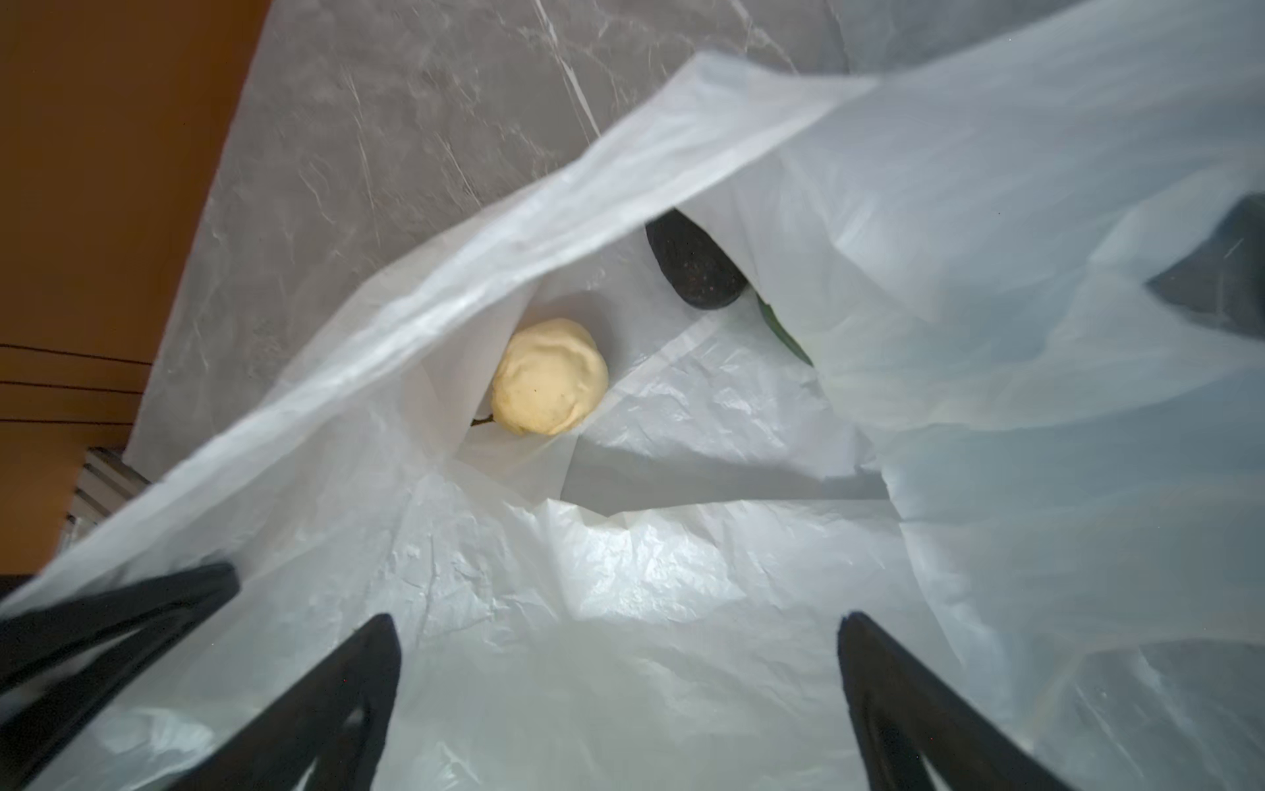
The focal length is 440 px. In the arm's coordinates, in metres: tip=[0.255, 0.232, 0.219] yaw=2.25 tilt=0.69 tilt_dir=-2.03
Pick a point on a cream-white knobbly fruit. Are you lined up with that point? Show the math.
Cream-white knobbly fruit: pixel (549, 376)
Going straight down, the gripper lands at: (716, 534)
Gap right in the picture ≈ -0.107 m
Gap up in the picture ≈ 0.087 m
Picture right, in the arm's axes = (cos(yaw), sin(yaw)) = (cos(2.25), sin(2.25)) = (-0.628, 0.778)
Picture up, in the arm's axes = (-sin(yaw), cos(yaw)) = (-0.778, -0.628)
Move = gap right · picture right + gap up · picture up = -0.107 · (-0.628, 0.778) + 0.087 · (-0.778, -0.628) = (0.000, -0.138) m
Target = tip + move = (0.255, 0.232) + (0.000, -0.138) = (0.255, 0.094) m
Length of the move = √(0.000² + (-0.138)²) = 0.138 m
Lined up (within 0.02 m)? 0.138 ≥ 0.02, so no
